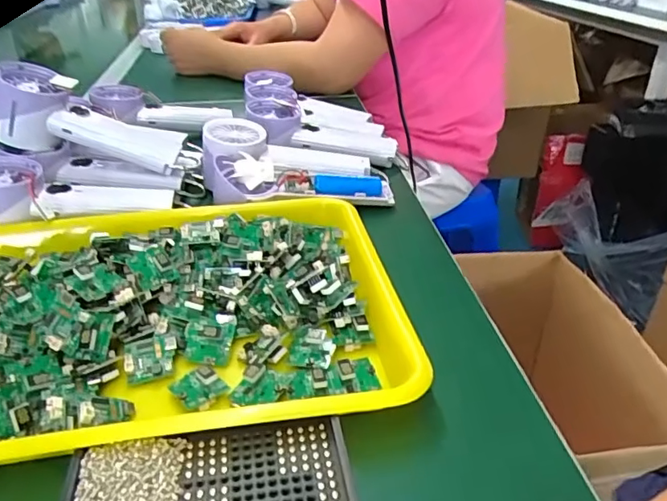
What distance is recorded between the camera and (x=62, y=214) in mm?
467

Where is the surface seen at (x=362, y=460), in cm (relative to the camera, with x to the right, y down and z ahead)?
(1.6, 11.3, 29.3)

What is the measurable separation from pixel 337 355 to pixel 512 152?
4.412 ft

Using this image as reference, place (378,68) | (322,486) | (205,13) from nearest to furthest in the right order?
1. (322,486)
2. (378,68)
3. (205,13)

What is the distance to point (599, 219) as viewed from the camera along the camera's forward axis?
4.759 ft

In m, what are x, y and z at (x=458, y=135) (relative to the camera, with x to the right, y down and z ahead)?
(0.221, -0.204, 0.959)

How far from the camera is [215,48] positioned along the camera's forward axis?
84.4cm

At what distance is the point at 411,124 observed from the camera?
0.946 m

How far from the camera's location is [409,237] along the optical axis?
0.515 meters

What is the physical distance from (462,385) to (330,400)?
10.5cm

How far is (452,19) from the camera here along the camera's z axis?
0.861m

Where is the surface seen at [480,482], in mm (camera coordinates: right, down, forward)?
(79, 124, 294)

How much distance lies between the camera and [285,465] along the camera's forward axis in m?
0.279

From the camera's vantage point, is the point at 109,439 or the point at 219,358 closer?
the point at 109,439

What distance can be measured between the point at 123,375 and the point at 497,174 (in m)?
1.419

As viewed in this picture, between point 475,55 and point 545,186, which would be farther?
point 545,186

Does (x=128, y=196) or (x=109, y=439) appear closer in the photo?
(x=109, y=439)

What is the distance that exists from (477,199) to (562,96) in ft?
2.848

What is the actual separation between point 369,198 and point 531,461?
288 millimetres

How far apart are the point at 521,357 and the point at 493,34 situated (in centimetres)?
57.9

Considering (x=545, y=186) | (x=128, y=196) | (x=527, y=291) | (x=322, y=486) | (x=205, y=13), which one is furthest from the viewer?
(x=545, y=186)

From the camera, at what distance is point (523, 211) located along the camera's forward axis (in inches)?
66.68

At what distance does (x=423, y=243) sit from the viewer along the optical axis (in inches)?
19.96
